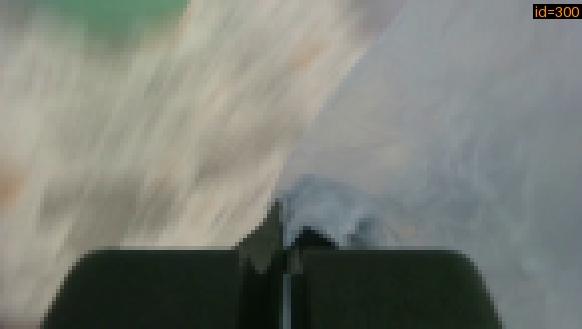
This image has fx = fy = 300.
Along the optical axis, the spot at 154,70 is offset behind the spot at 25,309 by 15 cm.
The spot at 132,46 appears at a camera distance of 40 cm.
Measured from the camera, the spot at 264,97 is 51 cm away.
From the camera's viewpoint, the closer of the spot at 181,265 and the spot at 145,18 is the spot at 181,265.
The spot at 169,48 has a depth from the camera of 43 cm.
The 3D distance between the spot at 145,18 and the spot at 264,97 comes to 21 cm.
